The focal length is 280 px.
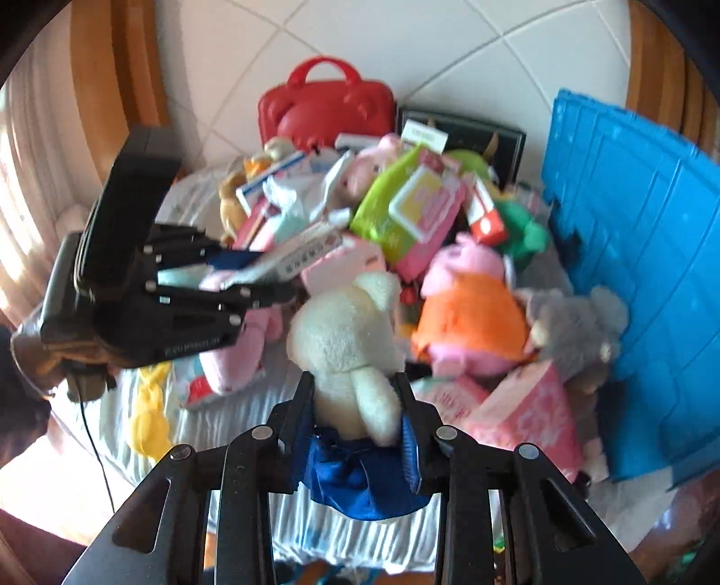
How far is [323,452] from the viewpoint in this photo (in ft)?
0.31

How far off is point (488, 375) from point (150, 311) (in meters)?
0.27

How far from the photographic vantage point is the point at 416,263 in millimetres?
319

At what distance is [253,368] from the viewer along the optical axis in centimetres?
24.0

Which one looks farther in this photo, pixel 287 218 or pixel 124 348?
pixel 287 218

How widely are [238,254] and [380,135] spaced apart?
1.479 ft

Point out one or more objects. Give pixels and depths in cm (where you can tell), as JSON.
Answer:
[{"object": "cream plush bear", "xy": [351, 351], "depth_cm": 12.0}, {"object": "tabletop", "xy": [252, 423]}]

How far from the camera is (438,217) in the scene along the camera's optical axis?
31.7 centimetres

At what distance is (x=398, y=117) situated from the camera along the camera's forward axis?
1.596 feet

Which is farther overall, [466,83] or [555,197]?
[466,83]

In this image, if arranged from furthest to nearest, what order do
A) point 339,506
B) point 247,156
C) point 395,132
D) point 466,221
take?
point 247,156, point 395,132, point 466,221, point 339,506

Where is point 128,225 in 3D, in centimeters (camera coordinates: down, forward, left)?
(-3.2, 7.8, 8.8)

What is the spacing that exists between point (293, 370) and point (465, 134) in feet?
1.79

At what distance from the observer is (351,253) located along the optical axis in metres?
0.29

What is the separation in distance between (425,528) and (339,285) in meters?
0.25

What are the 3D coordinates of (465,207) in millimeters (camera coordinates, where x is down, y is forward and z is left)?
(-137, 345, -153)

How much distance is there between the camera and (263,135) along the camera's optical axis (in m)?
0.51

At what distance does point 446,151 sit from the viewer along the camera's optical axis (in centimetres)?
50.0
